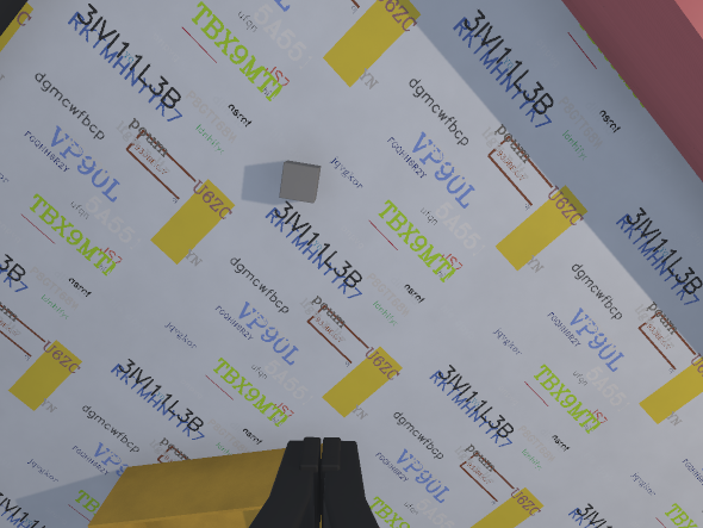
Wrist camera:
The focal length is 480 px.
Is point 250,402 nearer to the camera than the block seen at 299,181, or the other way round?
the block seen at 299,181
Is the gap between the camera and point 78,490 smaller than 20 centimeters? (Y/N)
N
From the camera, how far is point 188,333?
48.3 centimeters
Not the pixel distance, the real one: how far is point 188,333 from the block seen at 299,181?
19.7 centimeters
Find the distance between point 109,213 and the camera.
45.1 centimeters
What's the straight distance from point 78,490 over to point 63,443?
6.0 centimeters
